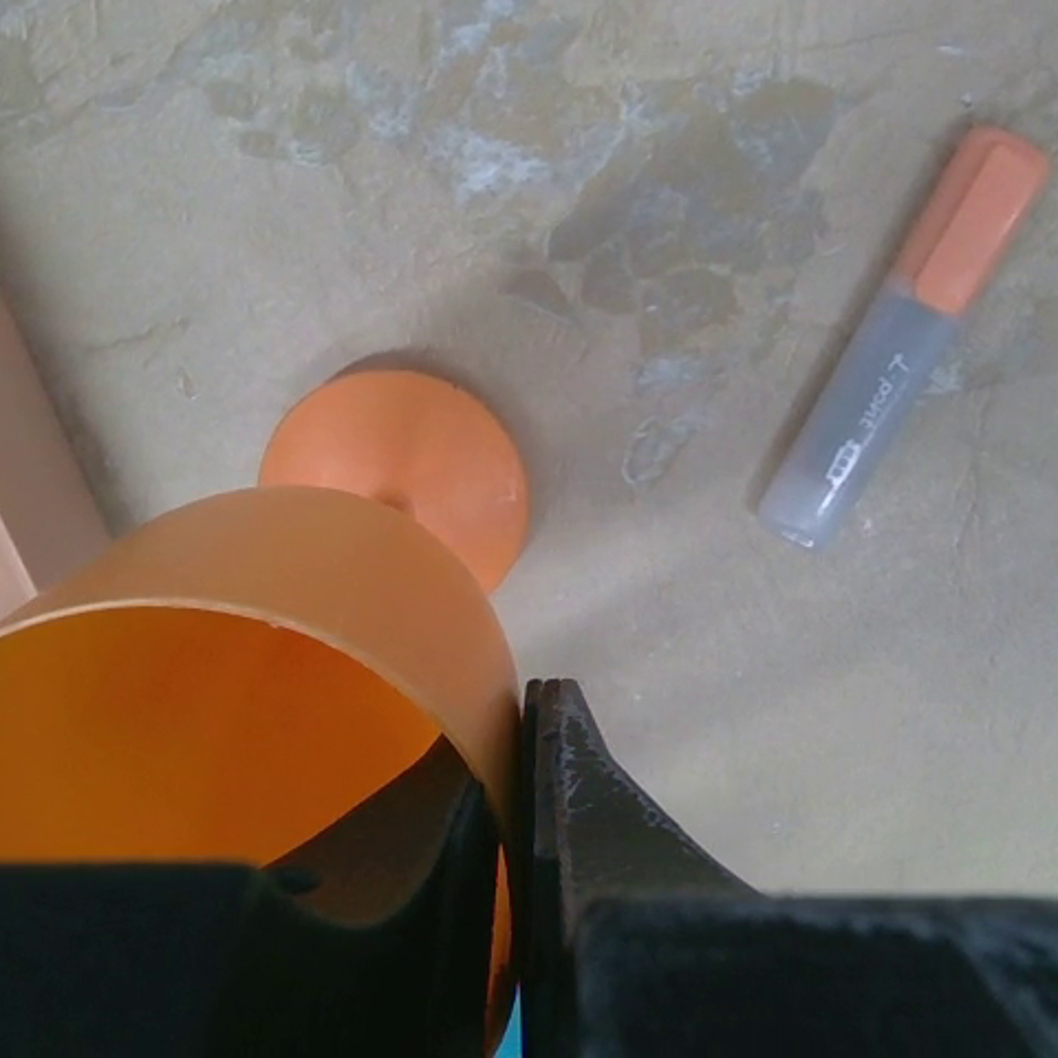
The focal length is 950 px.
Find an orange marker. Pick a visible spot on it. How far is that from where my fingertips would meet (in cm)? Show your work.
Where the fingertips would meet: at (535, 698), depth ≈ 14.8 cm
Orange marker: at (995, 175), depth ≈ 23.2 cm
Forward = object depth - fingertip depth = 23.2 - 14.8 = 8.4 cm
Right of the fingertips ≈ 10.9 cm
Down from the fingertips ≈ -11.4 cm
Distance = sqrt(forward^2 + right^2 + down^2) = sqrt(8.4^2 + 10.9^2 + (-11.4)^2) = 17.9 cm
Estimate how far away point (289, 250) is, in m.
0.257
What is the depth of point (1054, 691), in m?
0.294
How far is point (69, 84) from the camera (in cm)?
24.5
